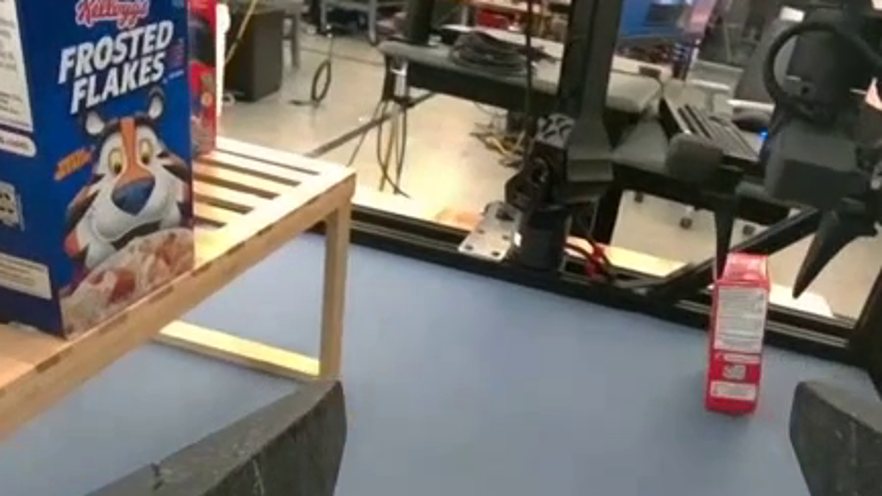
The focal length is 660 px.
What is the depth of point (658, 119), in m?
1.359
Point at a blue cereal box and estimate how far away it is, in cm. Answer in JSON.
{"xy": [45, 9], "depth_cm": 18.4}
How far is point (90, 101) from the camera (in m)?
0.208
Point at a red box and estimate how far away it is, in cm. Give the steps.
Location: (740, 296)
Edges: (731, 414), (744, 253)
Size in pixels = sqrt((744 - 731)^2 + (414 - 253)^2) = 162 px
Physical size ≈ 13.8 cm
Depth = focal length * physical size / size in pixels = 660 * 13.8 / 162 = 56.2 cm
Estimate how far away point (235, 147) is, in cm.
44.0
